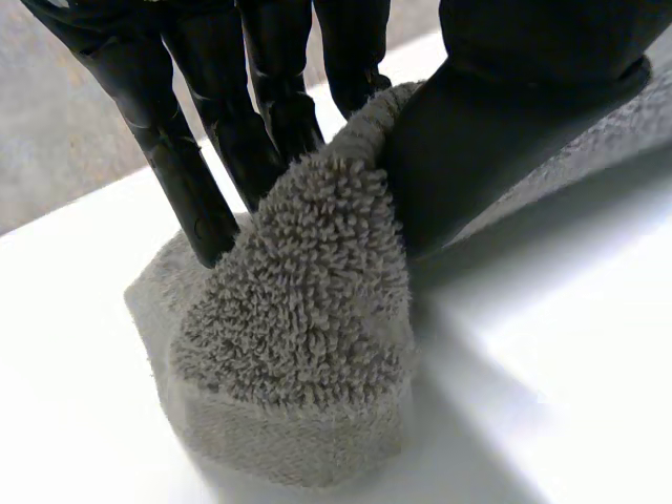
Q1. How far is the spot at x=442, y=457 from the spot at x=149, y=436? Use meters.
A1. About 0.181 meters.

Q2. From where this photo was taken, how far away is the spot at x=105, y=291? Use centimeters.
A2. About 39.0 centimeters.

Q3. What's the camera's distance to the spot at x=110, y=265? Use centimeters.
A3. About 42.2 centimeters.

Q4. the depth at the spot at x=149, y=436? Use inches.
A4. About 10.3 inches.

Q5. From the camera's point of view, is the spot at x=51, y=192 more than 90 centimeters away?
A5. No.

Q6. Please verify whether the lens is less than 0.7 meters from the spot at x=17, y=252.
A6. Yes.

